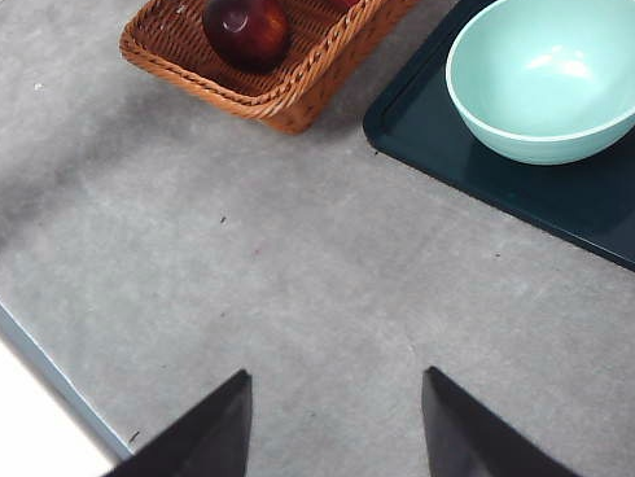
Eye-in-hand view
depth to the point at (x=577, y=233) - 33.5 centimeters.
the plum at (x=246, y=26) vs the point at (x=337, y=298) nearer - The point at (x=337, y=298).
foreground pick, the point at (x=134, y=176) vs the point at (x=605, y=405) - The point at (x=605, y=405).
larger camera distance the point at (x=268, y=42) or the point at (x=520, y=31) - The point at (x=268, y=42).
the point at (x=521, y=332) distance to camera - 32.0 centimeters.
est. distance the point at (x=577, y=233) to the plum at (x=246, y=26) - 28.2 centimeters.
